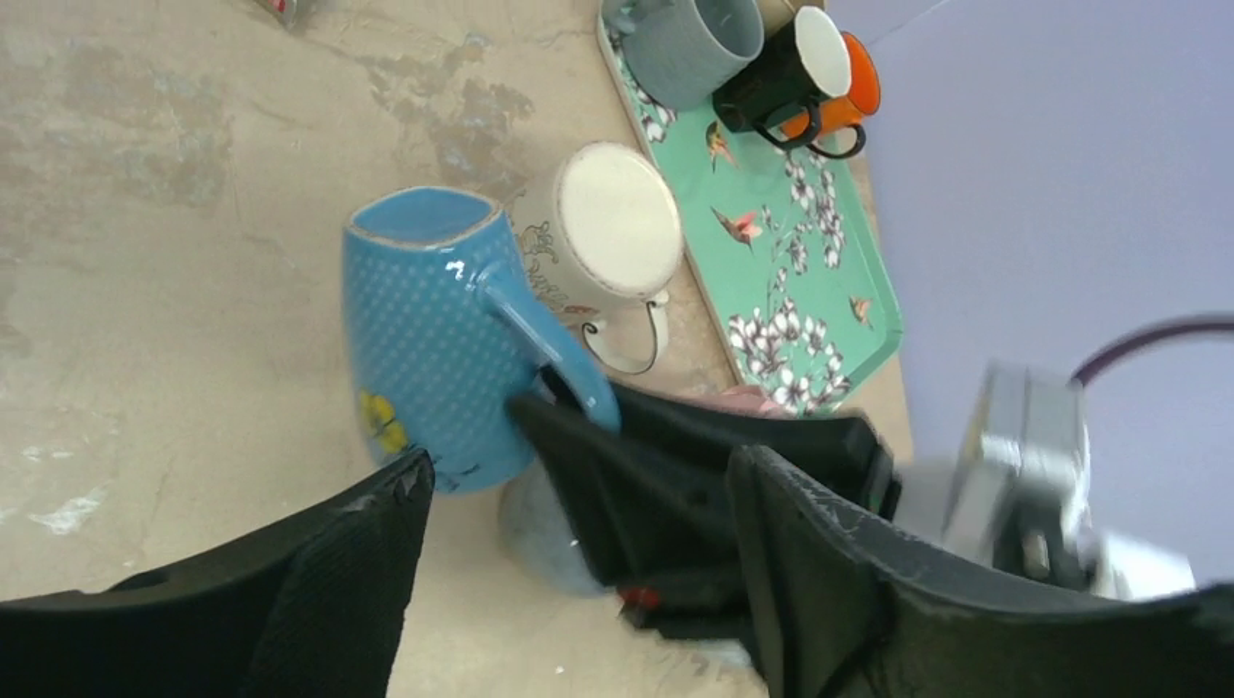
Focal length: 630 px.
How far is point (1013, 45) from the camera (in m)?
0.706
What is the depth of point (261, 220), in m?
0.358
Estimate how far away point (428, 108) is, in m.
0.434
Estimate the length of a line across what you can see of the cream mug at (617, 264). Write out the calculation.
True size ≈ 13.6 cm
Edges: (554, 168), (667, 341)
Size in pixels = sqrt((667 - 554)^2 + (341 - 168)^2) = 207 px
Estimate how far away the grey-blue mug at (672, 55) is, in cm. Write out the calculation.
True size ≈ 11.7 cm
Edges: (623, 55), (757, 55)
Size in pixels = 757 - 623 = 134 px
Distance = focal length * true size / size in pixels = 630 * 11.7 / 134 = 55.0 cm
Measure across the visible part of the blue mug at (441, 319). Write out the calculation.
True size ≈ 11.5 cm
Edges: (383, 197), (516, 474)
Size in pixels = sqrt((516 - 383)^2 + (474 - 197)^2) = 307 px
